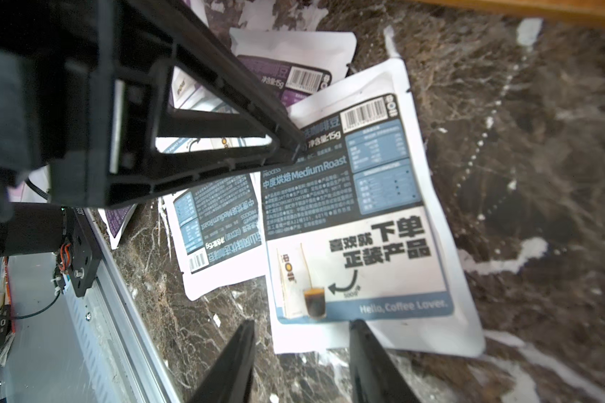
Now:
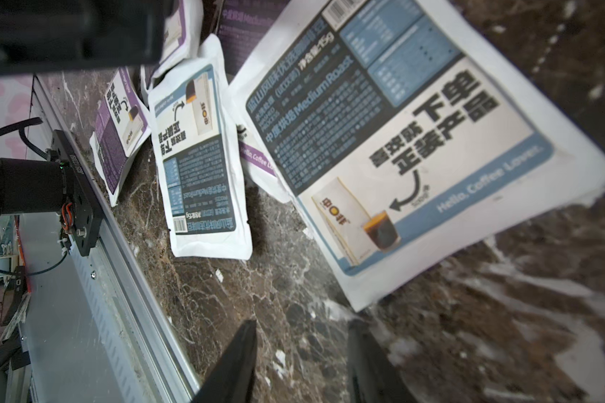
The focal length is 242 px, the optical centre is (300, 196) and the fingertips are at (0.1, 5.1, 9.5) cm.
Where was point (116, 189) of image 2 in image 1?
[119, 231]
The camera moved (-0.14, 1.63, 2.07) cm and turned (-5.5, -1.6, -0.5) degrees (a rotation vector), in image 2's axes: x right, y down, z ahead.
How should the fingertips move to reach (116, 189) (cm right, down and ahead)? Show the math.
In image 1: (119, 231)
Lens distortion: small, but non-square pixels can throw off triangulation
Depth ≈ 23.8 cm
Right of the camera = (x − centre x) × depth / focal length = (116 − 300) × 23.8 / 242 = -18.1 cm
Down from the camera = (y − centre y) × depth / focal length = (189 − 196) × 23.8 / 242 = -0.7 cm
Offset = (right, down, depth) − fingertips = (-18.1, -0.7, 23.8) − (0.1, 5.1, 9.5) = (-18.2, -5.8, 14.3) cm
Between the fingers? no
